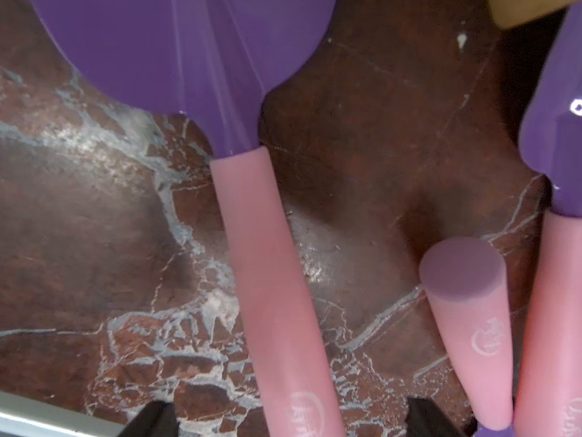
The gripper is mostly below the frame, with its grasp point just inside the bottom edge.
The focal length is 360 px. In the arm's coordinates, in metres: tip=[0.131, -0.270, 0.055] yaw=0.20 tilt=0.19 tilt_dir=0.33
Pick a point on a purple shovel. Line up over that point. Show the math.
Purple shovel: at (166, 4)
Spot straight below the gripper: (280, 375)
Gap right in the picture ≈ -0.022 m
Gap up in the picture ≈ 0.092 m
Picture right, in the arm's axes = (cos(yaw), sin(yaw)) = (cos(0.20), sin(0.20)) = (0.980, 0.199)
Picture up, in the arm's axes = (-sin(yaw), cos(yaw)) = (-0.199, 0.980)
Move = gap right × picture right + gap up × picture up = -0.022 × (0.980, 0.199) + 0.092 × (-0.199, 0.980) = (-0.040, 0.086) m
Goal = tip + move = (0.131, -0.270) + (-0.040, 0.086) = (0.091, -0.184) m
Length of the move = √((-0.040)² + 0.086²) = 0.095 m
Already lined up (within 0.02 m)? 0.095 ≥ 0.02, so no
